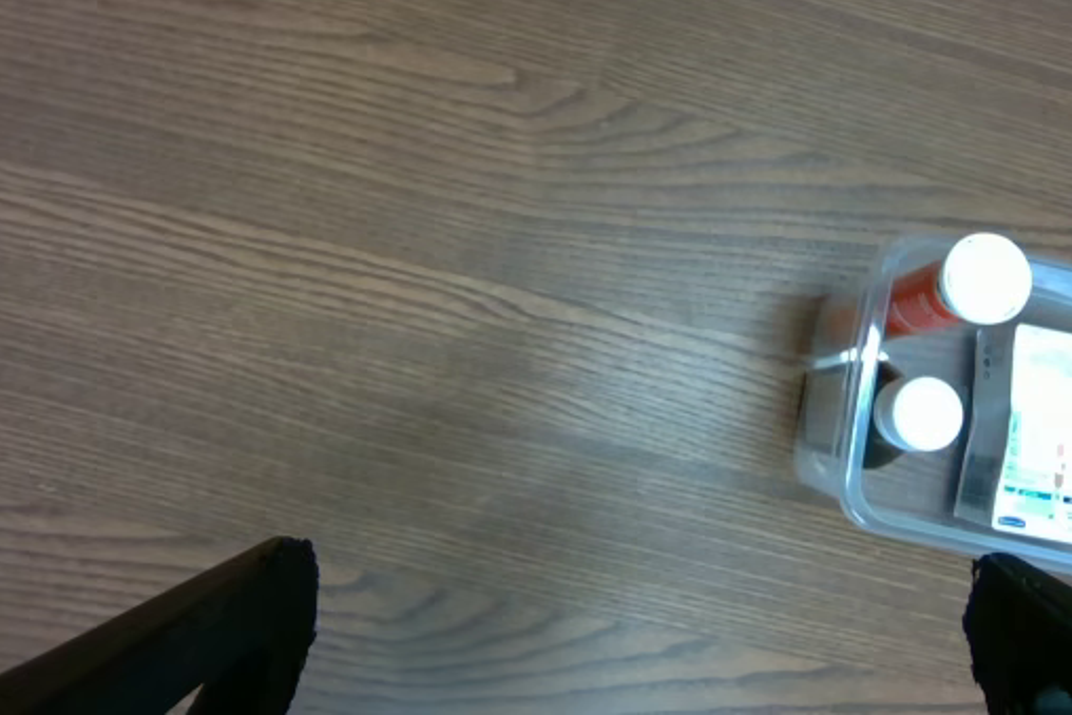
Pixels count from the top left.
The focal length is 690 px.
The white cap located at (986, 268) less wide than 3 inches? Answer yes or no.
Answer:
Yes.
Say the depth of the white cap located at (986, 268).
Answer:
I'd say 25.5 centimetres.
